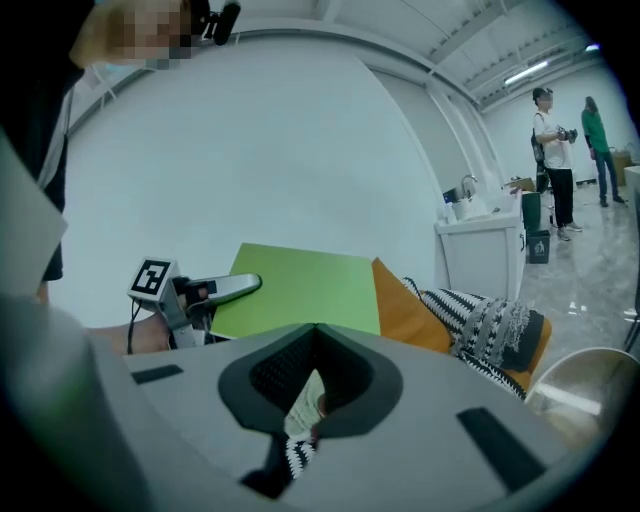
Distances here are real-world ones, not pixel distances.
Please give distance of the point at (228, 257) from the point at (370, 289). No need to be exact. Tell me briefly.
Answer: It comes to 528 mm.
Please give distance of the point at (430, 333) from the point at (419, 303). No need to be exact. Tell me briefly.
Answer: It comes to 132 mm.
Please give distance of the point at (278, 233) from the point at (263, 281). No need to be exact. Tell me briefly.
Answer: It comes to 399 mm.
